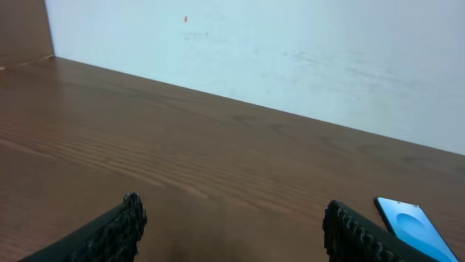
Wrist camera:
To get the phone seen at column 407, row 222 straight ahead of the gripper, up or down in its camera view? down
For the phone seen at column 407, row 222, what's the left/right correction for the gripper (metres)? 0.255 m to the right
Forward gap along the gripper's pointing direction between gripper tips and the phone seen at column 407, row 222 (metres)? 0.179 m
